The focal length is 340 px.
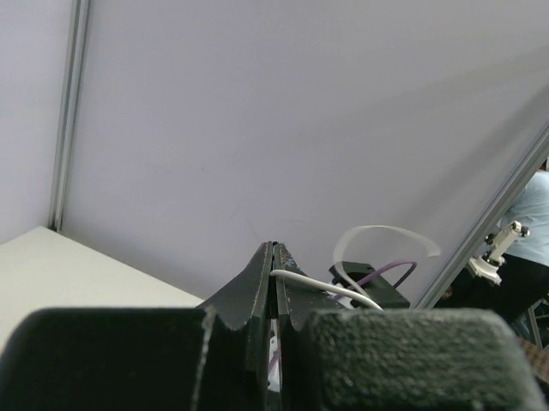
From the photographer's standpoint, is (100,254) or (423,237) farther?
(100,254)

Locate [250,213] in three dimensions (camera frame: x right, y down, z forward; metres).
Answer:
(-0.068, 0.007, 0.866)

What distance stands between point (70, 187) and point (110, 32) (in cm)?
43.5

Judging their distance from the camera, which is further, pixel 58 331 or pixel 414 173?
pixel 414 173

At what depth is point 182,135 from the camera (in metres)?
0.823

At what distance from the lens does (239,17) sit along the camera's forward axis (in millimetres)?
704

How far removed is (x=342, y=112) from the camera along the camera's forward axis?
735 mm

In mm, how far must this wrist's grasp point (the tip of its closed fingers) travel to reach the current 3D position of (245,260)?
784

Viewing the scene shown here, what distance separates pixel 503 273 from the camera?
192.5 cm

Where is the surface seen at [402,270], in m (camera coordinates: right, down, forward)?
(0.307, 0.145, 0.817)

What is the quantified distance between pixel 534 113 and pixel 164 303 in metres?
0.937

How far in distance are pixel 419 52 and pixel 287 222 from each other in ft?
1.539

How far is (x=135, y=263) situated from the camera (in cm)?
99.1

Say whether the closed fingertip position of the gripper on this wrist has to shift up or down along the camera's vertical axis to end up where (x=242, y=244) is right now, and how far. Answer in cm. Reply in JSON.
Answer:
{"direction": "down", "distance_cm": 7.3}

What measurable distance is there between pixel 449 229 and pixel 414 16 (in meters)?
0.464

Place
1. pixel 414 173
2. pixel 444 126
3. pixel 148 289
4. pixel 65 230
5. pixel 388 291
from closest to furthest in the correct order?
1. pixel 388 291
2. pixel 444 126
3. pixel 414 173
4. pixel 148 289
5. pixel 65 230

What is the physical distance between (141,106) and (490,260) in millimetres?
1892

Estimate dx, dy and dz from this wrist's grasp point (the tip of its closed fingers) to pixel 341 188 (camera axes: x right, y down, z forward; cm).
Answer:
(15.6, -6.9, 64.7)

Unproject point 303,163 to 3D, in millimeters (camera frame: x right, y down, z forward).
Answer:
(62, -112, 792)

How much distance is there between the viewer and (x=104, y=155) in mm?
882

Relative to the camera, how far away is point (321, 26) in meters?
0.682

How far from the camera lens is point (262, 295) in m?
0.086

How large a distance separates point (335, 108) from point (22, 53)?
649mm

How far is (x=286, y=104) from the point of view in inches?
29.57

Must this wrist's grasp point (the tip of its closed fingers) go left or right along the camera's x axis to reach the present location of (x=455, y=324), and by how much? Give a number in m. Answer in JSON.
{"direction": "right", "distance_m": 0.019}

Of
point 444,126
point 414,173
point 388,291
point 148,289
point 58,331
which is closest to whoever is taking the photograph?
point 58,331
